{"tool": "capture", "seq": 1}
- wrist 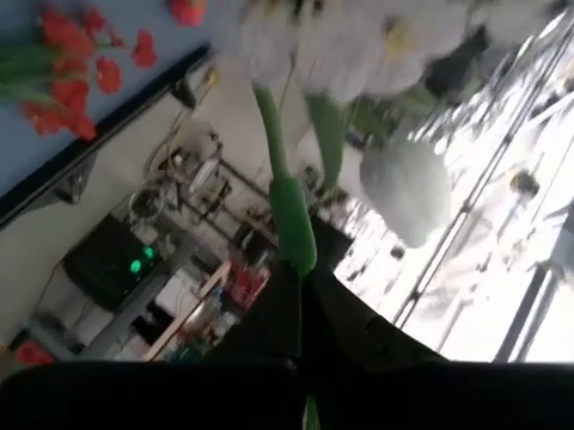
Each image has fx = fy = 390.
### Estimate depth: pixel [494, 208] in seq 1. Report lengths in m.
About 4.15 meters

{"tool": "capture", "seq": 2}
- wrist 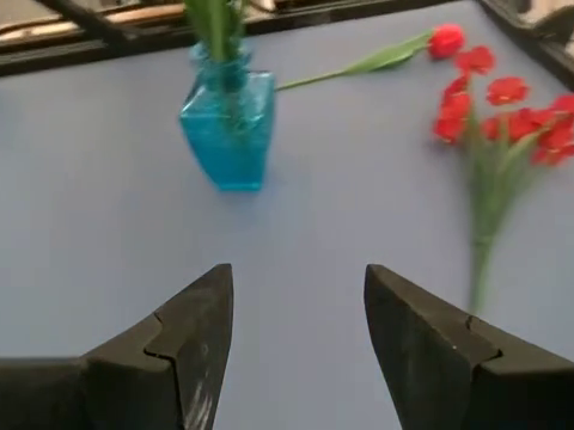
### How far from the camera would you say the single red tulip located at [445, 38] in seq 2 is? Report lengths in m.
About 0.47 meters

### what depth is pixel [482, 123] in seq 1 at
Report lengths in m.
About 4.36 meters

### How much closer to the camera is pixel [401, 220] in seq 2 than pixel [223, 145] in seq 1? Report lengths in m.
3.25 meters

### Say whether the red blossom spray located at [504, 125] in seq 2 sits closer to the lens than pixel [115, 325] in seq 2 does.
No

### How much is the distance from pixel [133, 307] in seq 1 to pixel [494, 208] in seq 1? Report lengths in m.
About 3.66 meters

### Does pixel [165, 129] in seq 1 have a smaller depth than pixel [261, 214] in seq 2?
No

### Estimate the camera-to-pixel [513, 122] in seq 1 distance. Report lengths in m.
About 4.24 meters

